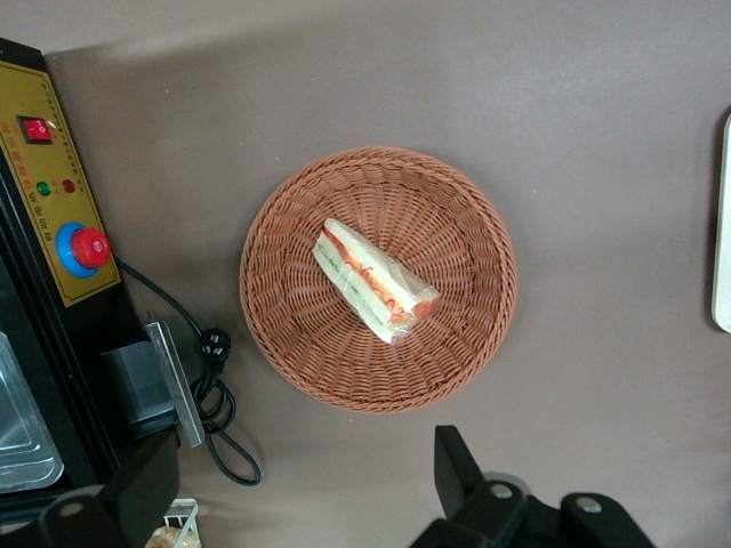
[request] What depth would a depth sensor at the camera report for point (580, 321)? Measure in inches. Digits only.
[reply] 20.8
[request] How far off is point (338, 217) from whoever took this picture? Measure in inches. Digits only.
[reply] 19.2
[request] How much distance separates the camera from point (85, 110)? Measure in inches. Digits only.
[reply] 19.1
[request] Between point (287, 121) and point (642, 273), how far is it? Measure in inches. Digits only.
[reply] 17.3
